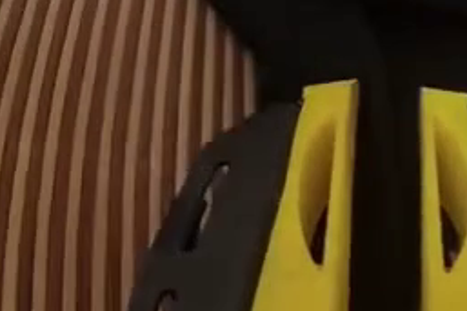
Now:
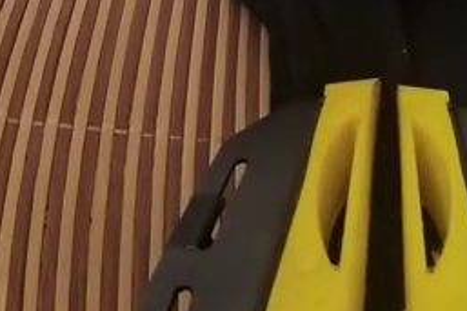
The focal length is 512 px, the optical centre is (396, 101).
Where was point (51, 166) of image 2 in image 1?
[53, 190]
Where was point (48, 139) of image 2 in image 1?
[47, 163]
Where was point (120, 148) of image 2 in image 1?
[117, 174]
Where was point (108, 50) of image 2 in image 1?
[102, 75]
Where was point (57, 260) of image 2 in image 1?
[64, 281]
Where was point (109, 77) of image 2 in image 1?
[105, 103]
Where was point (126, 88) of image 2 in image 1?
[121, 115]
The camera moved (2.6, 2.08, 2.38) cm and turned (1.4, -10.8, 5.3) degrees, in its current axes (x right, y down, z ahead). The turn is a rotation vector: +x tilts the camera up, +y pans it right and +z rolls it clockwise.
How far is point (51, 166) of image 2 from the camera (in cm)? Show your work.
Match in image 1: (53, 190)
Lens distortion: too large to triangulate
Depth ≈ 13.3 cm
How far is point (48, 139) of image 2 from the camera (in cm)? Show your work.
Match in image 1: (47, 163)
Lens distortion: too large to triangulate
Depth ≈ 13.5 cm
